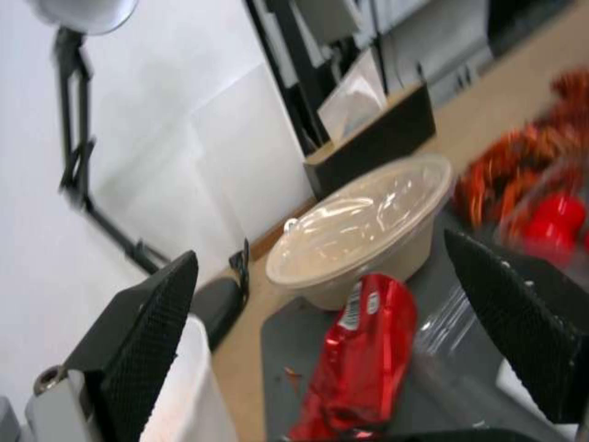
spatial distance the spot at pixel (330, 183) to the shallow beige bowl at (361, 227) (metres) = 0.149
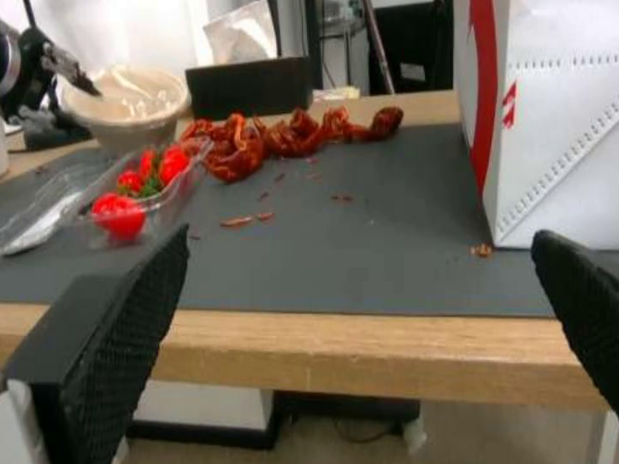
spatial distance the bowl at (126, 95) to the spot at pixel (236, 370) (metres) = 0.488
